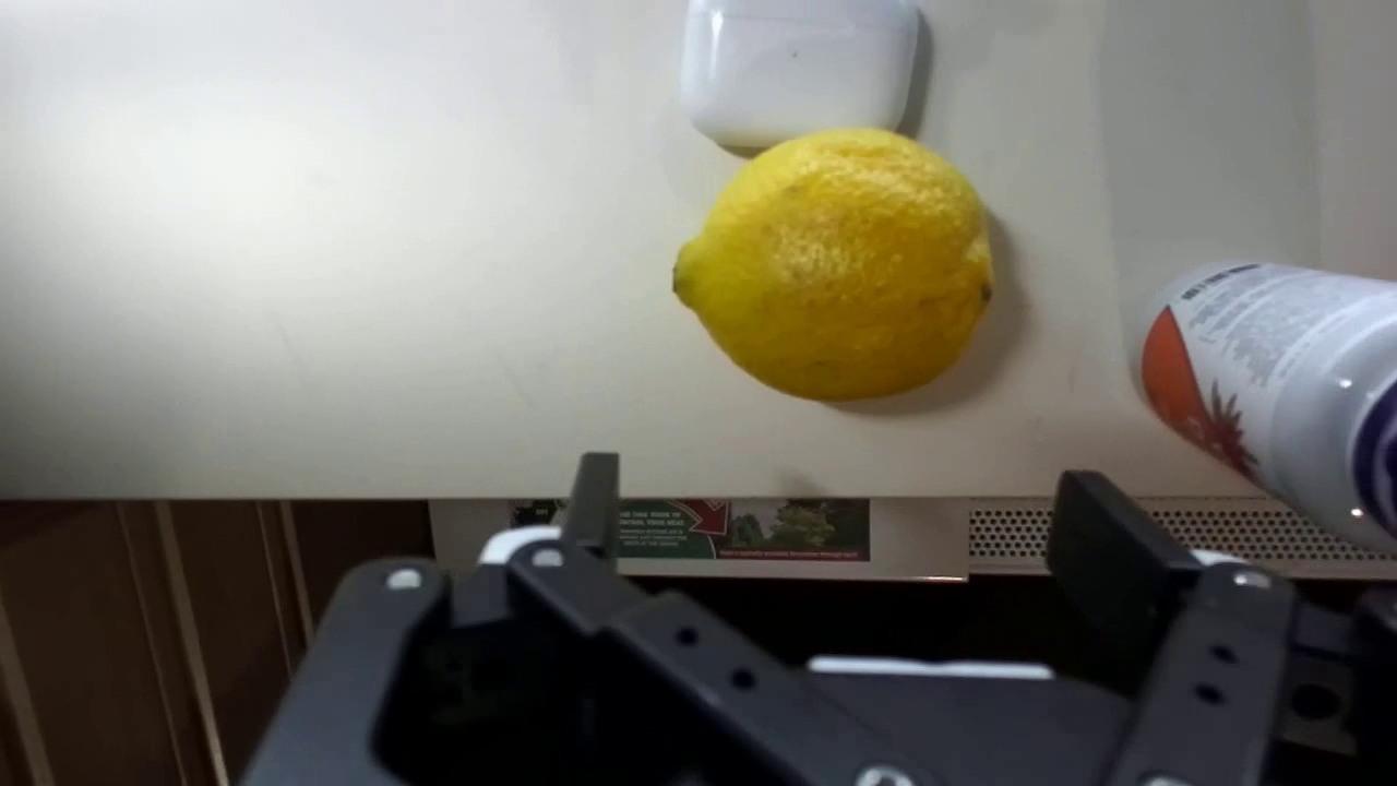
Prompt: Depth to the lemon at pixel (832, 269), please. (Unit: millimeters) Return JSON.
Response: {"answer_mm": 176}

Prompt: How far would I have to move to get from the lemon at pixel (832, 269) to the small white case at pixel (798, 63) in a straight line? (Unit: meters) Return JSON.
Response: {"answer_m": 0.065}

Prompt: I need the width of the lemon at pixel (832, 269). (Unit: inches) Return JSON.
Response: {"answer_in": 2.6}

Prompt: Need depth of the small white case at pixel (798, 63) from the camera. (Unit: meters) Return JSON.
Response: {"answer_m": 0.206}

